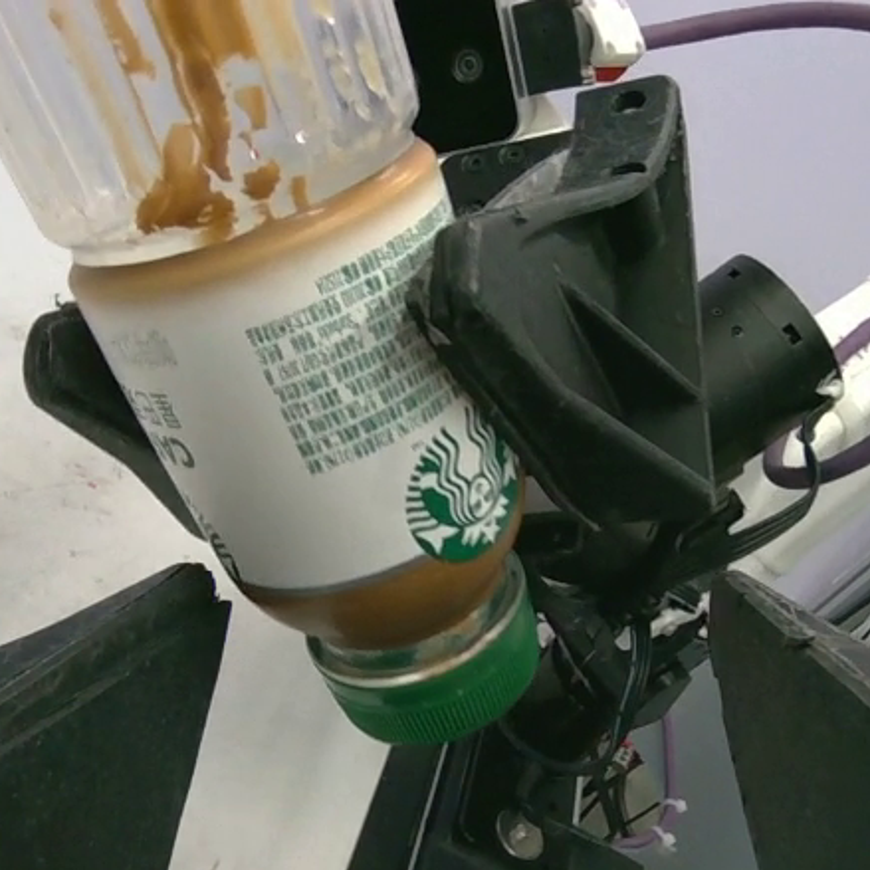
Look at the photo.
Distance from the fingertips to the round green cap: 2.1 centimetres.
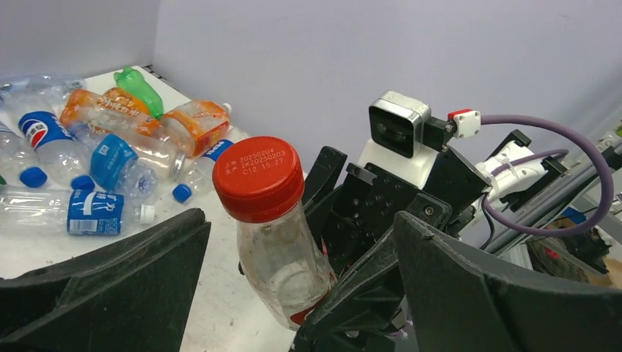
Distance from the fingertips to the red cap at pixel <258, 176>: 2.9 centimetres.
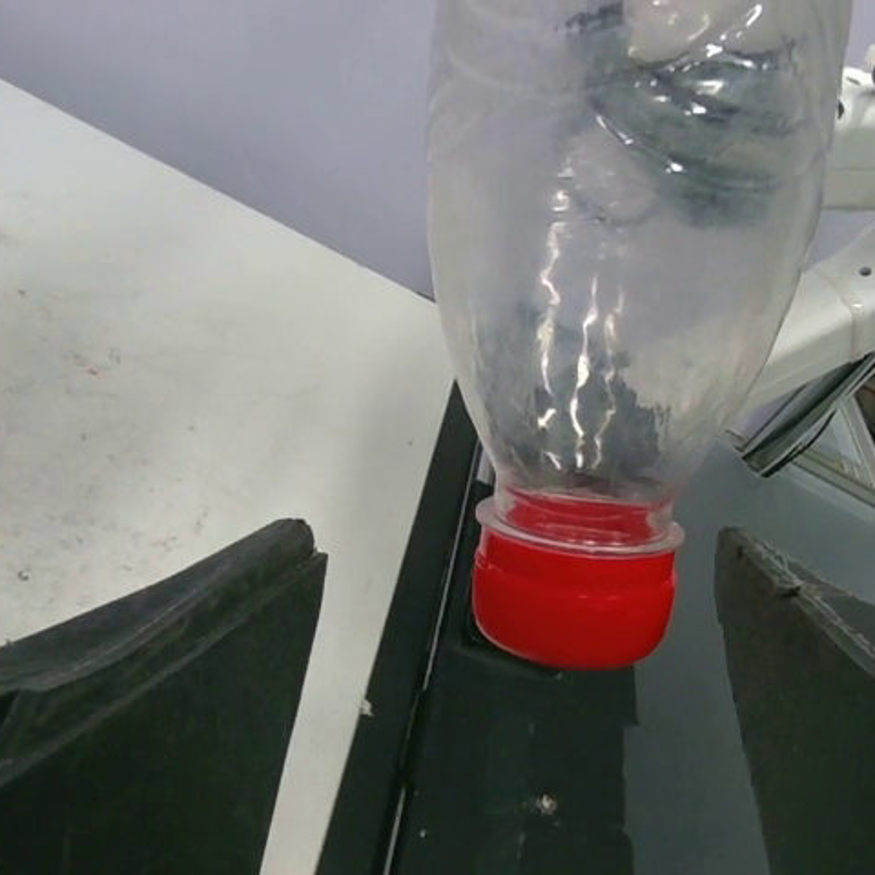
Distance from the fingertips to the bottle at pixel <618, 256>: 5.8 centimetres.
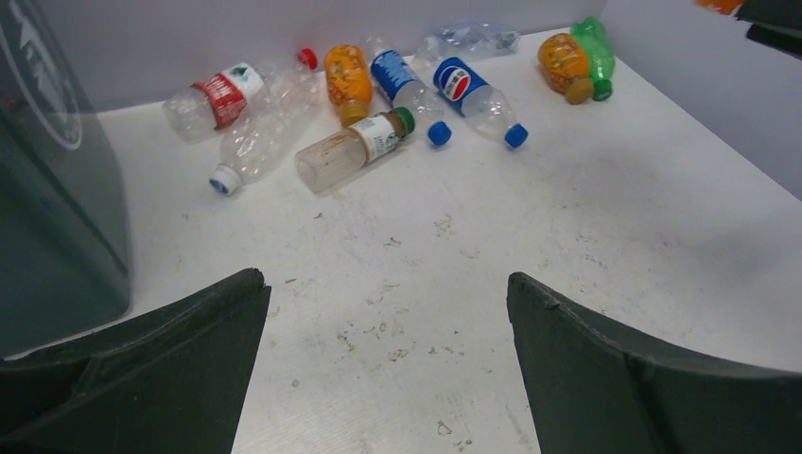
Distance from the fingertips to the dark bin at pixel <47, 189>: 27.1 centimetres.
